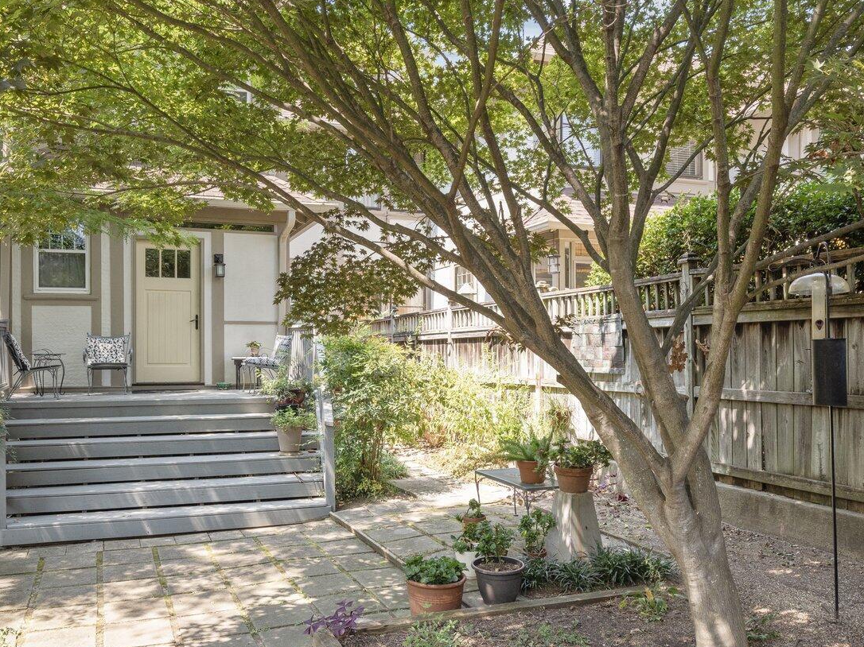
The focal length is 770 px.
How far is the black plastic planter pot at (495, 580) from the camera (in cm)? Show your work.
Edge pixels: (473, 567), (524, 567)
Actual span ~ 31.3 cm
Span in pixels = 524 - 473 = 51 px
Depth = focal length * actual span / span in pixels = 770 * 31.3 / 51 = 472.6 cm
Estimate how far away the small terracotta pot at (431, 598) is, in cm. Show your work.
Edge pixels: (408, 598), (462, 598)
Actual span ~ 31.4 cm
Span in pixels = 462 - 408 = 54 px
Depth = focal length * actual span / span in pixels = 770 * 31.4 / 54 = 447.7 cm
